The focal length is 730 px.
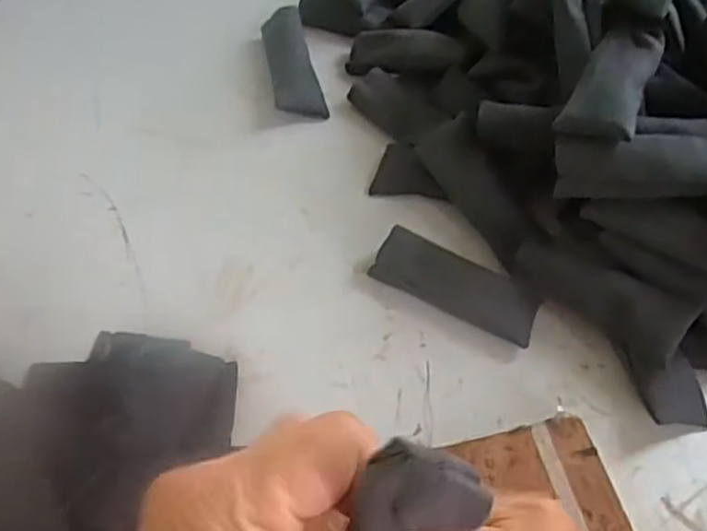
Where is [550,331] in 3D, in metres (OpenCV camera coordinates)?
(0.122, 0.041, 0.449)

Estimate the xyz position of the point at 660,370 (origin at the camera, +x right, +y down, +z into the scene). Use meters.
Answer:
(0.171, 0.058, 0.403)

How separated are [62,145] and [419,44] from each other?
0.889ft

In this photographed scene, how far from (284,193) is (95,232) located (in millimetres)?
128

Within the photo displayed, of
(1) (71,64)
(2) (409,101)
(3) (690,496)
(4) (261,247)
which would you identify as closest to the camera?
(3) (690,496)

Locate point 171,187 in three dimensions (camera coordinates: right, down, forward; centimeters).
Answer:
(-12.5, -5.4, 50.3)

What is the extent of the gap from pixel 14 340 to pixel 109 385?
0.226 feet

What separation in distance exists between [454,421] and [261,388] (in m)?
0.110

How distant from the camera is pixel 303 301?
0.453m

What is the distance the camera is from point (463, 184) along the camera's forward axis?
482 millimetres

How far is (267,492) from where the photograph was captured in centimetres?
15.9

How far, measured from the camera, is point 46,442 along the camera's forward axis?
37.5 cm

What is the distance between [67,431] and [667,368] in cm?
32.6

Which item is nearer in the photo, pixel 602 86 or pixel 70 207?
pixel 602 86

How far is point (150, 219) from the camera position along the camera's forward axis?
0.487 metres

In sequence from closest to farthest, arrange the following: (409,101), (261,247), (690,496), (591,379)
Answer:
1. (690,496)
2. (591,379)
3. (261,247)
4. (409,101)

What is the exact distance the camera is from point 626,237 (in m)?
0.420

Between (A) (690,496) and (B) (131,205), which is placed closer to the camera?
(A) (690,496)

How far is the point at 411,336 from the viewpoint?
1.446 feet

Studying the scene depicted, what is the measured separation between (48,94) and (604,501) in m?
0.490

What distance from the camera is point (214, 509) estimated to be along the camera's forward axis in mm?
154

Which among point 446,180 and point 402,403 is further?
point 446,180

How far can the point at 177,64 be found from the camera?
0.592 meters
